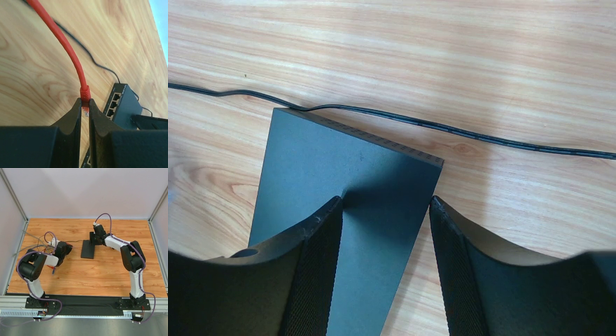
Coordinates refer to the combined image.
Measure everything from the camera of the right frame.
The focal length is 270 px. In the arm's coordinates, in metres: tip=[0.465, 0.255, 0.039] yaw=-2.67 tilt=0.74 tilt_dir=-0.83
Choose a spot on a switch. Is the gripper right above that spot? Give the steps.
Switch: pixel (343, 181)
Spot straight below the gripper: (387, 203)
Gap right in the image ≈ -0.023 m
Gap up in the image ≈ 0.013 m
Image right, in the arm's axes = (cos(yaw), sin(yaw)) = (cos(-2.67), sin(-2.67)) = (-0.891, -0.454)
Image up, in the arm's axes = (-sin(yaw), cos(yaw)) = (0.454, -0.891)
Move = gap right · image right + gap up · image up = -0.023 · (-0.891, -0.454) + 0.013 · (0.454, -0.891) = (0.026, -0.001) m
Target = tip + move = (0.465, 0.255) + (0.026, -0.001) = (0.491, 0.254) m
Length of the move = √(0.026² + (-0.001)²) = 0.026 m
Lined up (within 0.02 m)? 0.026 ≥ 0.02, so no
